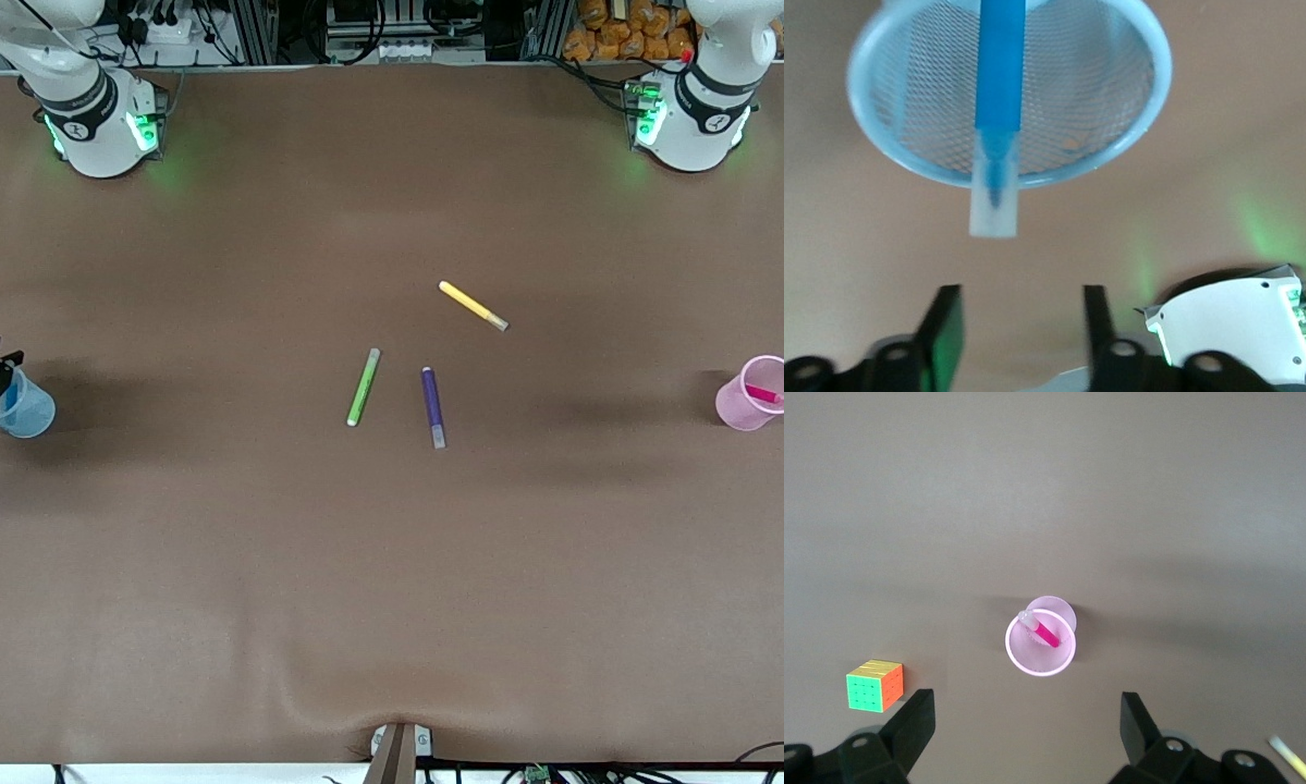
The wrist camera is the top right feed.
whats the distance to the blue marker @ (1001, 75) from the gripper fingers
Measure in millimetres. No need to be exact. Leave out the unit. 80
